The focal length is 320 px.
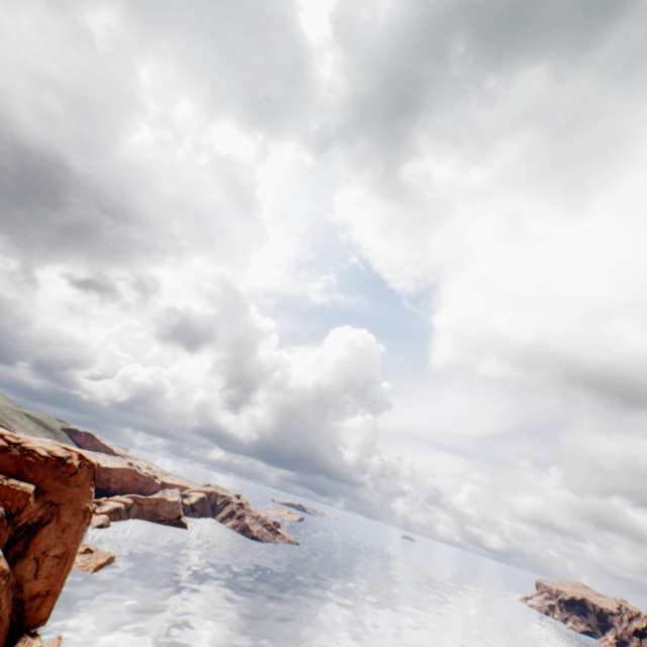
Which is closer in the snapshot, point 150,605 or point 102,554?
point 150,605

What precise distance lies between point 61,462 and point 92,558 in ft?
105

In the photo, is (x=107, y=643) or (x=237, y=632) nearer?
(x=107, y=643)

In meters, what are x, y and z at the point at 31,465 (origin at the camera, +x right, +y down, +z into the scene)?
(-37.84, 18.43, 41.97)

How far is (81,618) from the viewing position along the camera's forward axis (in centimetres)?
4488

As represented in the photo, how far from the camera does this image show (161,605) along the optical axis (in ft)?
180

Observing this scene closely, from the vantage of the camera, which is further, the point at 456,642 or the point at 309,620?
the point at 456,642

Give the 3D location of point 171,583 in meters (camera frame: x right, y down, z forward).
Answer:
(-30.01, 51.35, 63.81)

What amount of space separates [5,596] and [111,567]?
36307 millimetres

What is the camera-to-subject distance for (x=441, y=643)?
75.1m

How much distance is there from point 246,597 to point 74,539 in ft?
132

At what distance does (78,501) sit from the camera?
153ft

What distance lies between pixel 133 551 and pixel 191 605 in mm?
26205

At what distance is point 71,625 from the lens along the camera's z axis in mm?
42812

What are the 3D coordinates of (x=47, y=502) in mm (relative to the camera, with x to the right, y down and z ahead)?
(-35630, 23124, 41688)

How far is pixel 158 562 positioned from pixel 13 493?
4814cm

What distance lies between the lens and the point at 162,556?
76625 mm

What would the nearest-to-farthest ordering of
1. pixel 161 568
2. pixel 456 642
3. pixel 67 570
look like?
pixel 67 570 → pixel 161 568 → pixel 456 642

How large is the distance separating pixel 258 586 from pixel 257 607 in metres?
12.0

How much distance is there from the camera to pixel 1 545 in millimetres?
35406

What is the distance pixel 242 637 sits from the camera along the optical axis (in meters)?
52.3

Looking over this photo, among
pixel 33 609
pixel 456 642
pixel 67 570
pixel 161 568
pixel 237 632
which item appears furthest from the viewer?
pixel 456 642

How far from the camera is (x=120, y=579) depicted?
195 feet
